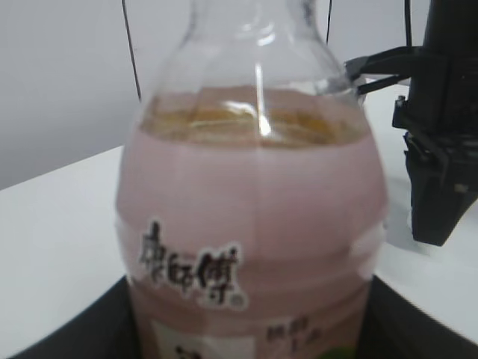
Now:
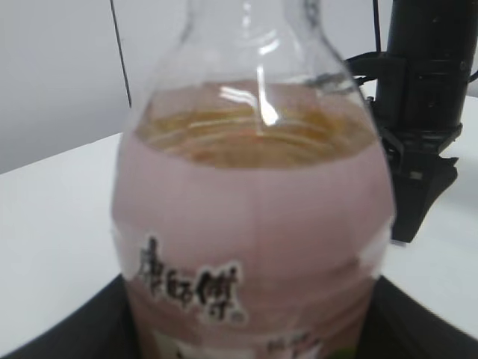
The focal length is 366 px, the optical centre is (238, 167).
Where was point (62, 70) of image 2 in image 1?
[73, 80]
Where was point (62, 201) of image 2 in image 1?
[72, 219]
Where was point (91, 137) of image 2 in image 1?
[102, 147]
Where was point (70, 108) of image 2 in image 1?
[81, 117]
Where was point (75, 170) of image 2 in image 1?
[85, 185]
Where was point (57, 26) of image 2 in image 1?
[69, 35]
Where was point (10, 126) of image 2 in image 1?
[21, 136]
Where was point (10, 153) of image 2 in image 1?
[20, 164]
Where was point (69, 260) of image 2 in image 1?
[78, 285]
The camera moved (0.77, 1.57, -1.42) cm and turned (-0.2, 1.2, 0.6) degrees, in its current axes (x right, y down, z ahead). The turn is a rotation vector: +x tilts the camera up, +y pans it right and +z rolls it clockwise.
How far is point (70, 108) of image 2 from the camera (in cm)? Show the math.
Match in image 1: (81, 117)
Lens distortion: small
With the camera's turn undone = (81, 117) rotated by (0.2, -1.2, -0.6) degrees = (71, 117)
Parallax in y = 117 - 108 = 9 px, too small to triangulate
Depth by eye ≈ 52.4 cm
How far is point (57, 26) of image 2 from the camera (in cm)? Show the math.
Match in image 1: (69, 35)
Lens distortion: small
With the camera's turn undone = (69, 35) rotated by (0.2, -1.2, -0.6) degrees = (58, 34)
Parallax in y = 34 - 26 = 8 px, too small to triangulate
Depth by eye ≈ 47.6 cm
